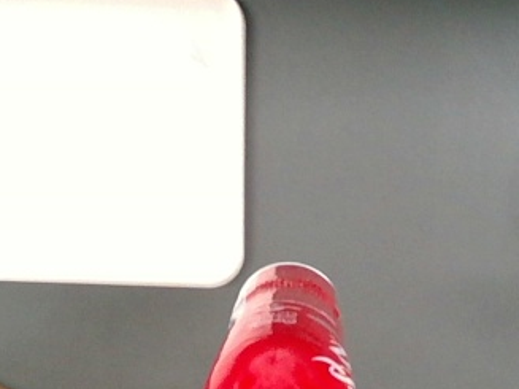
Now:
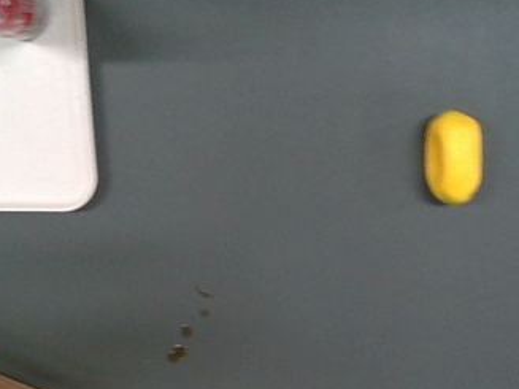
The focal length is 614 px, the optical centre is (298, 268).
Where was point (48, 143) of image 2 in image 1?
[195, 218]
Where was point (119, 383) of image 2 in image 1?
out of view
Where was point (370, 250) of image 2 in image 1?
[509, 329]
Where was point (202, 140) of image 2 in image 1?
[347, 218]
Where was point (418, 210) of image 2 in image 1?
out of view
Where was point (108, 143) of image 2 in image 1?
[254, 219]
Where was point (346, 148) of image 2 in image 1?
[491, 228]
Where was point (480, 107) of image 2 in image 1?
out of view
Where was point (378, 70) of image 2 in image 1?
out of view
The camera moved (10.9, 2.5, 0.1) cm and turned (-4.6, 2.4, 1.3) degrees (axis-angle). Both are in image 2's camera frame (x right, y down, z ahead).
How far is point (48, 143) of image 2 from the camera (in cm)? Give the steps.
In image 1: (195, 218)
Lens distortion: small
With the camera's turn undone = (195, 218) rotated by (4.6, -2.4, -1.3) degrees = (166, 170)
Parallax in x = 166 - 48 = 118 px
Pixels from centre = 166 - 298 = -132 px
Depth = (focal length * move right - pixels from centre * move ahead) / parallax = (614 * 10.9 - (-132) * 0.1) / 118 = (6692.6 - (-13.2)) / 118 = 6705.8 / 118 = 56.8 cm
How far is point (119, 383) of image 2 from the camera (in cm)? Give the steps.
In image 1: out of view, so can't triangulate
Depth by eye ~ 63.7 cm
